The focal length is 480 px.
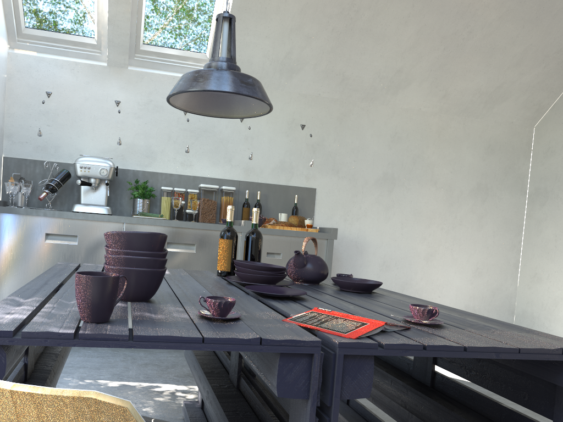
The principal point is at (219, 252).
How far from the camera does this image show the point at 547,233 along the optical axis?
4.88 m

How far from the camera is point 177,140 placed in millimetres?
4394

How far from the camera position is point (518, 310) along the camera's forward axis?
5185 mm

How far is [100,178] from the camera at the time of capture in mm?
3920

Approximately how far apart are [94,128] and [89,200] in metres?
0.68

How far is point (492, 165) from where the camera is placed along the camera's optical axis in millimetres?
5053

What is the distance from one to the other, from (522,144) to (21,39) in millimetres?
5041

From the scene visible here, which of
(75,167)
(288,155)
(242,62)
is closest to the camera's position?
(75,167)

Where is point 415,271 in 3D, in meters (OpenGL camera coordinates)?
(1.99, -0.20, -4.96)

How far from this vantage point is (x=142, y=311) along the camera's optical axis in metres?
1.28

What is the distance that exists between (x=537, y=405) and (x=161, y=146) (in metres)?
3.56

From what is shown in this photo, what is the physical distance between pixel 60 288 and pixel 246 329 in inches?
31.1

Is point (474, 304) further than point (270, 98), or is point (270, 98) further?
point (474, 304)

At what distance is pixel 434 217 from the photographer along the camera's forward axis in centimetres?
496

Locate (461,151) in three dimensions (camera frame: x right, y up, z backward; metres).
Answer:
(2.49, 1.03, -4.97)

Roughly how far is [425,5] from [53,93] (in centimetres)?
325

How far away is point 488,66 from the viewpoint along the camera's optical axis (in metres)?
4.52

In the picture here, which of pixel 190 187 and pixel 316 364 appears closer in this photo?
pixel 316 364

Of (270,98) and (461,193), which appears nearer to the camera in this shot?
(270,98)

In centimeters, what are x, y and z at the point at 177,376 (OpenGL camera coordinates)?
(-31, -84, -324)

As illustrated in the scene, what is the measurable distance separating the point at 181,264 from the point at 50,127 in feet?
5.44

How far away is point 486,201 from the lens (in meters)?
5.07

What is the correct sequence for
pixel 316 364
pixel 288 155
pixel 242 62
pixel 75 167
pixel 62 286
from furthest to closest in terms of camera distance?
pixel 288 155
pixel 242 62
pixel 75 167
pixel 62 286
pixel 316 364
